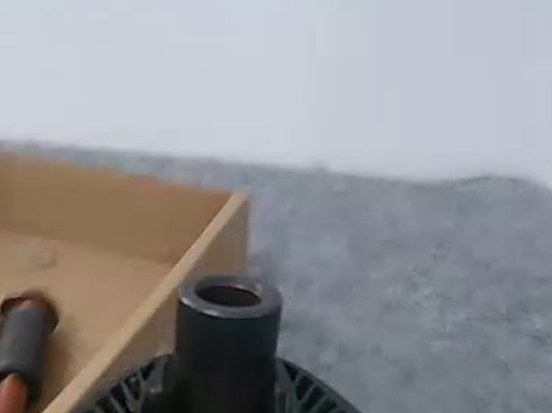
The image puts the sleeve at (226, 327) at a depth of ten centimetres.
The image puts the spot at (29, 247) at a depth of twenty-seven centimetres.
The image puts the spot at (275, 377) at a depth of eleven centimetres.
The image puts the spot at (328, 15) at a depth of thirty-five centimetres.
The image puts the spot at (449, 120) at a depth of thirty-seven centimetres.
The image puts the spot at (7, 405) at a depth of seventeen centimetres.
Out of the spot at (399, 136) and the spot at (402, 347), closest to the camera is the spot at (402, 347).
